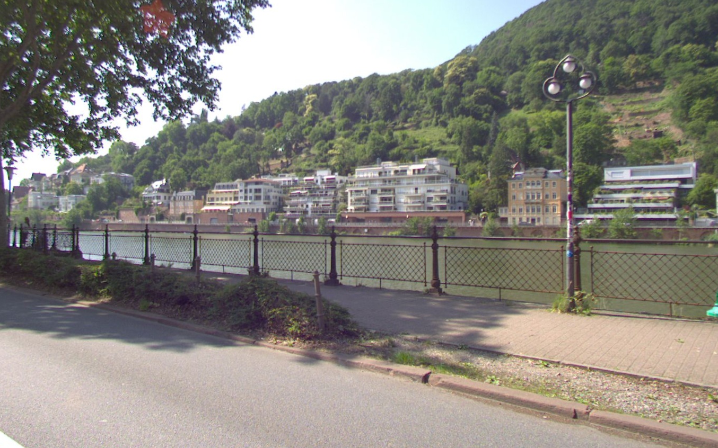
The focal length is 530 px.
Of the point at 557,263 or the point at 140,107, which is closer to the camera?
the point at 557,263

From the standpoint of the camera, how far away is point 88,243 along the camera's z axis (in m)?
18.3

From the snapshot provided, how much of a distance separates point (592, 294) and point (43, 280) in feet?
36.3

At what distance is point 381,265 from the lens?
11195 millimetres

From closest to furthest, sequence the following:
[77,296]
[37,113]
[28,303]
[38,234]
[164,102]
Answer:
[28,303] → [77,296] → [164,102] → [38,234] → [37,113]

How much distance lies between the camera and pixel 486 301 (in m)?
9.70

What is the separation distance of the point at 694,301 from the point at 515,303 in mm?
2441

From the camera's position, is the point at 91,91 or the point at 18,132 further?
the point at 18,132

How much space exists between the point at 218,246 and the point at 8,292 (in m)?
5.09

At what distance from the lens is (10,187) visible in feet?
71.0

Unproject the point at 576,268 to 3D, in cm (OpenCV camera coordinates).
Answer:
(330, 65, 862)

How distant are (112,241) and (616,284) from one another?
15.0m

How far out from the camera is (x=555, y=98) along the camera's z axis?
28.8 ft

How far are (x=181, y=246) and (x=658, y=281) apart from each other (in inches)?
460

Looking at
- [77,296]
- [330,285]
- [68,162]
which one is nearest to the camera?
[77,296]

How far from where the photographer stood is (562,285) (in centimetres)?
911

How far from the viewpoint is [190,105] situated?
2174cm

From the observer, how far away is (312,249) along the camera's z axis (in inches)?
479

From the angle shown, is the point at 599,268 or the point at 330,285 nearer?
the point at 599,268

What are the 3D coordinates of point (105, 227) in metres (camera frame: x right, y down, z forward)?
(-8.79, 0.14, 17.49)

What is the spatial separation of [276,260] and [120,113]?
1499 centimetres

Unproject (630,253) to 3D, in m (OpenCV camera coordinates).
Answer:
(4.07, 0.43, 8.59)

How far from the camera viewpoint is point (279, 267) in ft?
42.1
